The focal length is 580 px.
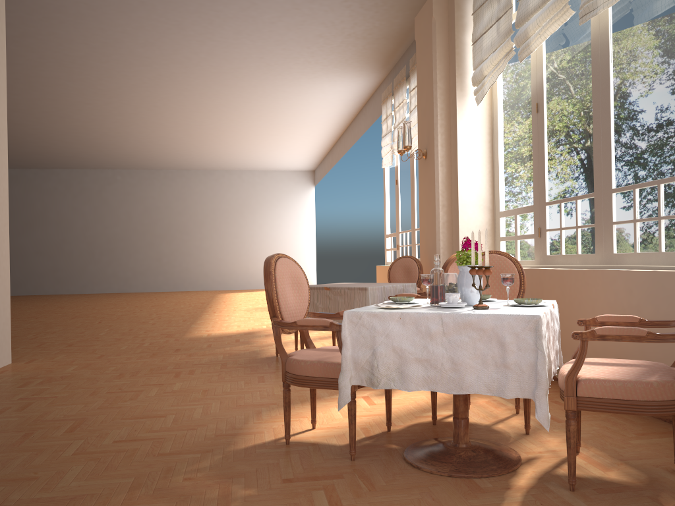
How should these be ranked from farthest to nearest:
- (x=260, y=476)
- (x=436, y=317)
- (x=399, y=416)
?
1. (x=399, y=416)
2. (x=260, y=476)
3. (x=436, y=317)

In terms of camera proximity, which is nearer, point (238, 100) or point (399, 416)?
point (399, 416)

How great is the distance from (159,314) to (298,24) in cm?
557

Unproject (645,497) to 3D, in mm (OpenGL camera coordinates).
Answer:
(1124, -866, -2136)

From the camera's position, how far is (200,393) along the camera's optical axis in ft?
13.1

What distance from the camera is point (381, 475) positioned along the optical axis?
7.87 ft

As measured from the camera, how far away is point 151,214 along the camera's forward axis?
19.1 metres

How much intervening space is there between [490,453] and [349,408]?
639mm

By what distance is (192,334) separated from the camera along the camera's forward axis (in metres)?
7.36

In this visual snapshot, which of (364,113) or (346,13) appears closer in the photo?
(346,13)

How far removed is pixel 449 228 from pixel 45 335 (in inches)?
210

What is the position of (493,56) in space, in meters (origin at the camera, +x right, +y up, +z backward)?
(1.32, 1.73, -4.95)

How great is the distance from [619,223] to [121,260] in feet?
57.7

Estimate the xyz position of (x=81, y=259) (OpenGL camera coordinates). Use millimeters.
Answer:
(-8208, 27, -18734)

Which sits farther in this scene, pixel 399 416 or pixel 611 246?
pixel 611 246

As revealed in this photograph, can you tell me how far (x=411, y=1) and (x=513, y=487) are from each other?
6245mm

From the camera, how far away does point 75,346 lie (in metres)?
6.47

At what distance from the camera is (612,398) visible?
2134 mm

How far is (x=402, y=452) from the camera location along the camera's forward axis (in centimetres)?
268

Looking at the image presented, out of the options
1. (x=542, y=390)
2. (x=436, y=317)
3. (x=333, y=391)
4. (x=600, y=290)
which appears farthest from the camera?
(x=333, y=391)

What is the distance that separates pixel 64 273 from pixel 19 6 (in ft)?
43.0

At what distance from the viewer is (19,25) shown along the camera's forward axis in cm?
752

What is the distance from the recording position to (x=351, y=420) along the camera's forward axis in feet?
8.45
